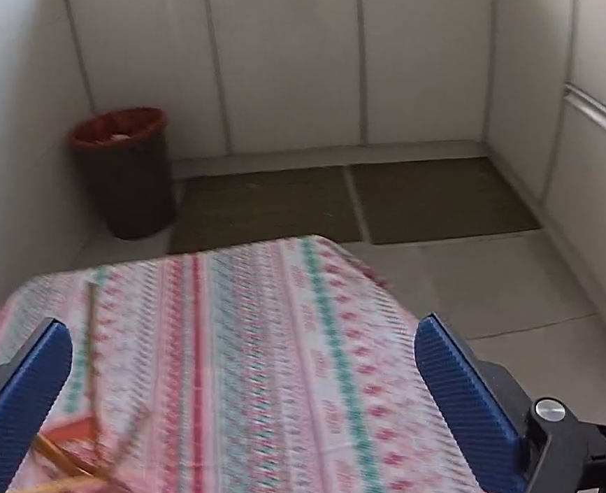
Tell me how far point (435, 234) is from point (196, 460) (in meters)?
0.828

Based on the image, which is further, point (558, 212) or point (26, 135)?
point (558, 212)

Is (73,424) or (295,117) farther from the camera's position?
(295,117)

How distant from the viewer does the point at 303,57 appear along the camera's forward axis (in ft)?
3.499

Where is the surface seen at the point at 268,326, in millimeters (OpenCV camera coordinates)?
(-40, 96, 509)

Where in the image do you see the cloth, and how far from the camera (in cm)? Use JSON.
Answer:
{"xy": [251, 370], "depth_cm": 46.1}

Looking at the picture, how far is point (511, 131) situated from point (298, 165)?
64.1 cm

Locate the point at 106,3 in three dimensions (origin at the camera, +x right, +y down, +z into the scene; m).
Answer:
(-0.509, -0.643, 0.921)

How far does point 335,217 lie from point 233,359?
2.300ft

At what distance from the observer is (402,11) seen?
3.256 ft

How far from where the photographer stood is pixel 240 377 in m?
0.453

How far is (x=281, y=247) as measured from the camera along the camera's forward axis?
2.000 feet

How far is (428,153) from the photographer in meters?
1.274

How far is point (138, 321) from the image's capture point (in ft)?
1.689

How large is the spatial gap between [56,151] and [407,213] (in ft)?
3.008

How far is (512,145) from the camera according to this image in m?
1.074

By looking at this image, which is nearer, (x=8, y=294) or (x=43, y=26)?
(x=8, y=294)

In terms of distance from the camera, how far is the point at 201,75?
3.540 feet
